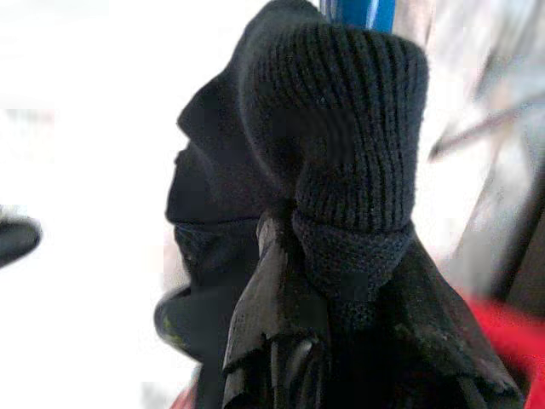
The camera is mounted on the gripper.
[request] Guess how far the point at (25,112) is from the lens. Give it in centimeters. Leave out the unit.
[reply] 57.9
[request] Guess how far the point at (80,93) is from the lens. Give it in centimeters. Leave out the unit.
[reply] 61.0
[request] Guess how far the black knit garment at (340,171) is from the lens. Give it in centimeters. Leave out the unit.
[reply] 5.7
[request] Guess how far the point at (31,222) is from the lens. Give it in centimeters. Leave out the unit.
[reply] 60.1
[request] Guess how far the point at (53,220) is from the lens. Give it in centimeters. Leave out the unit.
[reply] 61.8
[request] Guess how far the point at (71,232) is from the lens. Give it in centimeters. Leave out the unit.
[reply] 63.2
